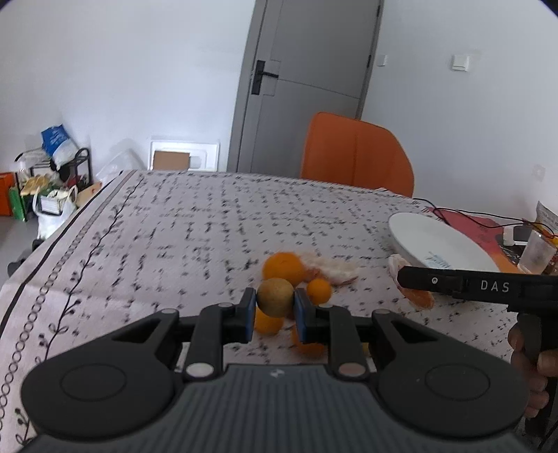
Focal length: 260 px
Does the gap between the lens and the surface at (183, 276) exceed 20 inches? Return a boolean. False
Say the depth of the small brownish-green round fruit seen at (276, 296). 5.3 inches
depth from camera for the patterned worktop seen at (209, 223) 12.8 inches
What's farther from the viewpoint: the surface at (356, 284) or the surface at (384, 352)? The surface at (356, 284)
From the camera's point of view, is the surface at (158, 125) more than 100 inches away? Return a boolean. False
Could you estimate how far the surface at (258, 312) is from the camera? 7.7 inches
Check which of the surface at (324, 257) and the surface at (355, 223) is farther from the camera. The surface at (355, 223)
